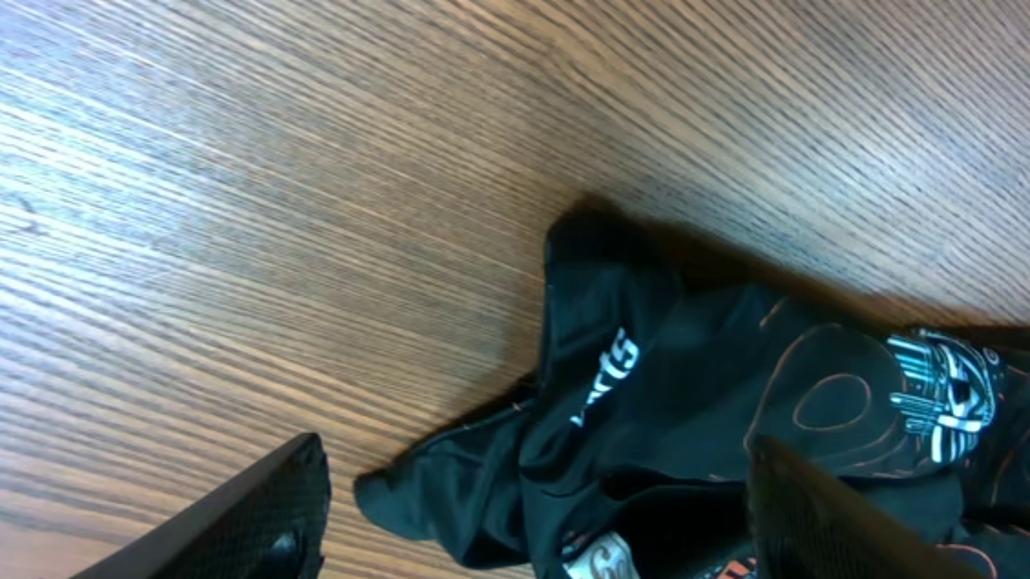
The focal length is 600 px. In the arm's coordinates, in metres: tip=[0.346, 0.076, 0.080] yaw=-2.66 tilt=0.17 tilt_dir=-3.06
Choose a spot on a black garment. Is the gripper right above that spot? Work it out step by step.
Black garment: pixel (680, 369)
Going straight down, the gripper lands at: (489, 211)
Error right in the image ≈ 0.056 m
Error up in the image ≈ -0.046 m
Image right, in the arm's axes = (cos(yaw), sin(yaw)) = (cos(-2.66), sin(-2.66)) = (-0.886, -0.463)
Image up, in the arm's axes = (-sin(yaw), cos(yaw)) = (0.463, -0.886)
Move = error right × image right + error up × image up = 0.056 × (-0.886, -0.463) + (-0.046) × (0.463, -0.886) = (-0.071, 0.015) m
Goal = tip + move = (0.346, 0.076) + (-0.071, 0.015) = (0.275, 0.091) m
Distance to move = √((-0.071)² + 0.015²) = 0.073 m
Lined up (within 0.02 m)? 0.073 ≥ 0.02, so no
